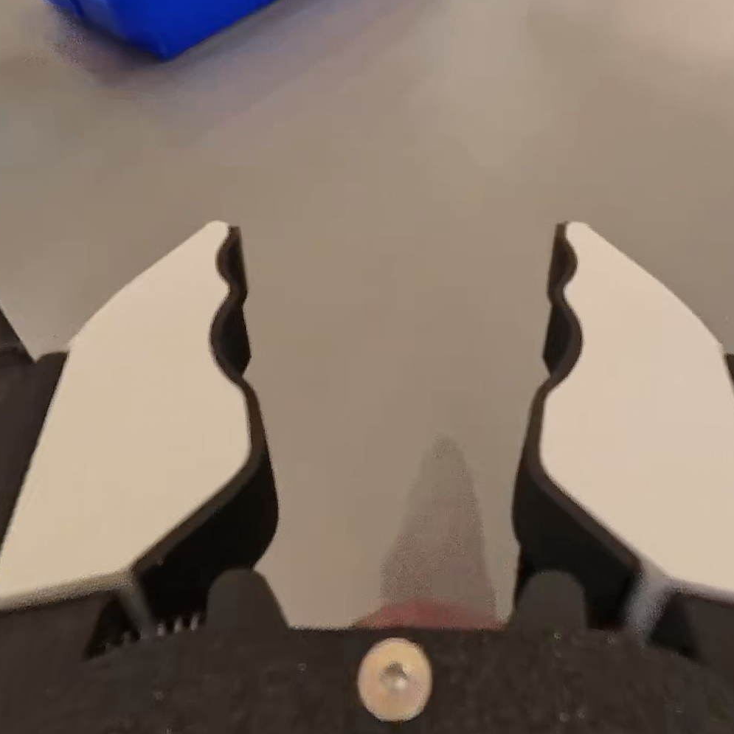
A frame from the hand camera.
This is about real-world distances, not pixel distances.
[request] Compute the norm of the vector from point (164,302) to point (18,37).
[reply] 47.5cm
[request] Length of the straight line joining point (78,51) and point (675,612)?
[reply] 48.8cm
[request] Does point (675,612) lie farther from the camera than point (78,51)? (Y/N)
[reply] N
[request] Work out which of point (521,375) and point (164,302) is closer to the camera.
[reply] point (164,302)
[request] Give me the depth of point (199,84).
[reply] 35.6cm
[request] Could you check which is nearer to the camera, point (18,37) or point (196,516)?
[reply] point (196,516)
